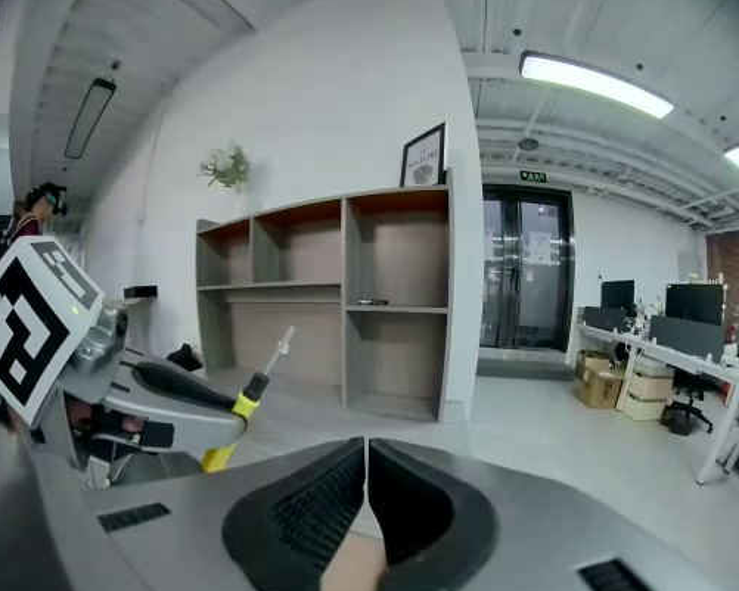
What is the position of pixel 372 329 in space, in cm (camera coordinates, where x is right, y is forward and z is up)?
(1.0, 69.7, -10.9)

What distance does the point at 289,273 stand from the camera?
0.797 meters

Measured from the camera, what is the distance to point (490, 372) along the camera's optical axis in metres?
3.062

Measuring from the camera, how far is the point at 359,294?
65.4cm

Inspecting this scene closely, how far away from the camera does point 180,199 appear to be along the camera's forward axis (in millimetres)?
1008

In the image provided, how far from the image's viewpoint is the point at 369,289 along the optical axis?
0.696 metres

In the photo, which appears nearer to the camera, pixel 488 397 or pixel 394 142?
pixel 394 142

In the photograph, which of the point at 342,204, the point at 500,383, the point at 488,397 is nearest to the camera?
the point at 342,204

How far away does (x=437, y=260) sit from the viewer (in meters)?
0.642

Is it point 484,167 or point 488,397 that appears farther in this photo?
point 484,167

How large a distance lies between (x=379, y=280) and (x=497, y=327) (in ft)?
10.943

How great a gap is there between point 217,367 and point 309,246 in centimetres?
67.0

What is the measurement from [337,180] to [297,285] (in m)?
0.393

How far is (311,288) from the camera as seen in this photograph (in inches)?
29.80

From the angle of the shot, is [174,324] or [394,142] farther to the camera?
[174,324]

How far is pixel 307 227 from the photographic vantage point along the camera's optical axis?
772 millimetres

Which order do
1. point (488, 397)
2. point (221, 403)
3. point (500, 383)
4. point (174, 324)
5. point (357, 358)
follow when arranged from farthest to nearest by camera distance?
point (500, 383) > point (488, 397) > point (174, 324) > point (357, 358) > point (221, 403)

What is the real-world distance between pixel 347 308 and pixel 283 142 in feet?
2.498

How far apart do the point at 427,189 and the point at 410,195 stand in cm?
5.1

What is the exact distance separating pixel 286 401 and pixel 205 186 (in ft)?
3.689

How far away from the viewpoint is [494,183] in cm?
310.3

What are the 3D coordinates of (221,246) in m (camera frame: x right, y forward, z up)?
(-0.645, 0.862, 0.231)

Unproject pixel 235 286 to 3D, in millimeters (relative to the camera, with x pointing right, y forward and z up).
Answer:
(-475, 710, 41)
